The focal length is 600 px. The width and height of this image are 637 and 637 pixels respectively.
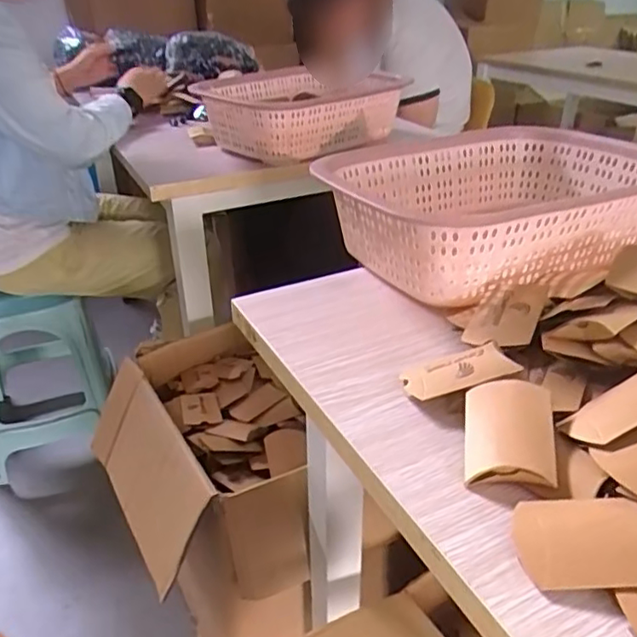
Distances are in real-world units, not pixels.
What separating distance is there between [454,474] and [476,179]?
0.504 meters

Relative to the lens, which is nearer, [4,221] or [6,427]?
[4,221]

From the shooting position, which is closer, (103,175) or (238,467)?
(238,467)

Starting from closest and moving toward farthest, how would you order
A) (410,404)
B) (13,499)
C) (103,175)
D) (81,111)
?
(410,404) < (81,111) < (13,499) < (103,175)

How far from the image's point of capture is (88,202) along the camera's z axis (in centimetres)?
136.7

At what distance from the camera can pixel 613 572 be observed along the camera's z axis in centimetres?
31.7

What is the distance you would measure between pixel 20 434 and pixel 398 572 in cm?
104.0

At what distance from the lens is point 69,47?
2.064 m

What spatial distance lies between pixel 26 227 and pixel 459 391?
1253 millimetres

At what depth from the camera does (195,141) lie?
1217 mm

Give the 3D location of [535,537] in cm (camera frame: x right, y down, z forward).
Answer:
(12.5, 12.6, 34.5)

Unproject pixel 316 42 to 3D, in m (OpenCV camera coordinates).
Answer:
(-0.005, -0.671, 1.456)

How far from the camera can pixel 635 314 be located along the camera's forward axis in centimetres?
46.7

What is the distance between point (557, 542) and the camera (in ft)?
1.108

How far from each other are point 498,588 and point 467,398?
145 mm

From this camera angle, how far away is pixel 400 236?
0.567 m

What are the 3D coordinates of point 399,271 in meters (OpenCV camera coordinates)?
(0.081, -0.047, 0.598)

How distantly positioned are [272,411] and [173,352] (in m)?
0.225

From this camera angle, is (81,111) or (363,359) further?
(81,111)

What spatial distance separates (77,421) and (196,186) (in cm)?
77.4

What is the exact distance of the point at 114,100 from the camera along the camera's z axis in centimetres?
144.5

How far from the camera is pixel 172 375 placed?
1.072 meters

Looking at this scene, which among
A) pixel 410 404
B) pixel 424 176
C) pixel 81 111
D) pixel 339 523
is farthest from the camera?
pixel 81 111
